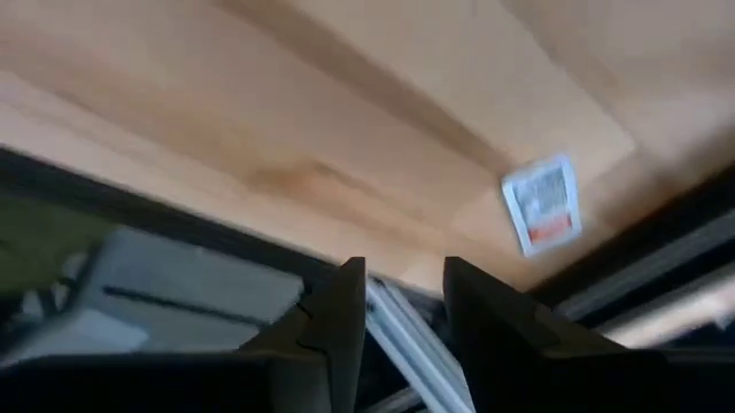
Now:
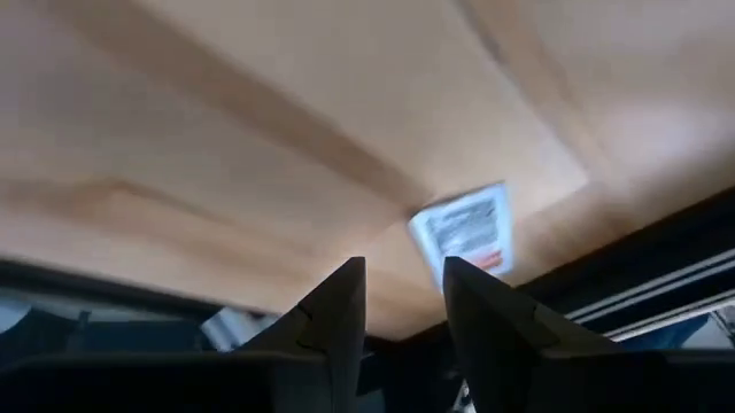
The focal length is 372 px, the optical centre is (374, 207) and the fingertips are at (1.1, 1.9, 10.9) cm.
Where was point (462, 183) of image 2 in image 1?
[537, 152]
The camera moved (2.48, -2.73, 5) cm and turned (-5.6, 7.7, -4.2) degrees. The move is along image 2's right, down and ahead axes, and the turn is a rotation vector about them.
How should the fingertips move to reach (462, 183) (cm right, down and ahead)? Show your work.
In image 1: (537, 152)
Lens distortion: small
With the camera's turn undone = (537, 152) rotated by (5.6, -7.7, 4.2) degrees = (487, 128)
Disparity in y = 128 - 183 = -55 px
Pixels from centre = 128 - 207 = -79 px
Depth = (focal length · move down - pixels from centre · move ahead) / disparity = (372 · (-2.73) - (-79) · 5) / (-55) = (-1015.56 - (-395)) / (-55) = -620.56 / (-55) = 11.3 cm
Right of the camera = (x - centre x) · depth / focal length = (462 - 374) · 11.3 / 372 = 2.7 cm
Down from the camera = (y - centre y) · depth / focal length = (183 - 207) · 11.3 / 372 = -0.7 cm
Offset = (right, down, depth) - fingertips = (2.7, -0.7, 11.3) - (1.1, 1.9, 10.9) = (1.6, -2.6, 0.4) cm
Between the fingers? no
